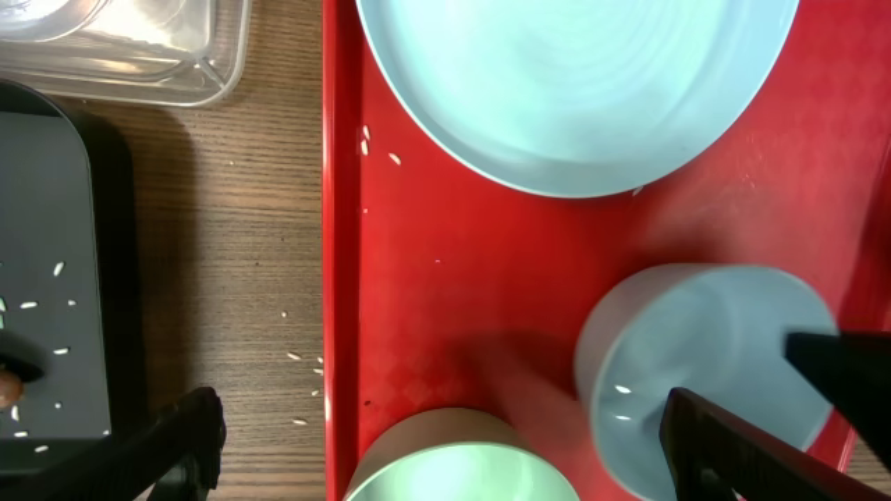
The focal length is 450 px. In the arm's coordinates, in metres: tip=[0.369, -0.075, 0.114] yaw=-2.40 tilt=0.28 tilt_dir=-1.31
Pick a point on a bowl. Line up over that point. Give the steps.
Bowl: at (688, 327)
Where the gripper would land: (410, 270)
Gap right in the image ≈ 0.144 m
Gap up in the image ≈ -0.033 m
Image right, in the arm's axes = (cos(yaw), sin(yaw)) = (cos(-2.40), sin(-2.40)) = (-0.737, -0.675)
Image up, in the arm's axes = (-sin(yaw), cos(yaw)) = (0.675, -0.737)
Move = gap right * image right + gap up * image up = 0.144 * (-0.737, -0.675) + (-0.033) * (0.675, -0.737) = (-0.128, -0.073) m
Goal = tip + move = (0.369, -0.075) + (-0.128, -0.073) = (0.241, -0.148) m
Length of the move = sqrt((-0.128)^2 + (-0.073)^2) = 0.147 m
Already lined up (within 0.02 m)? 0.147 >= 0.02, so no
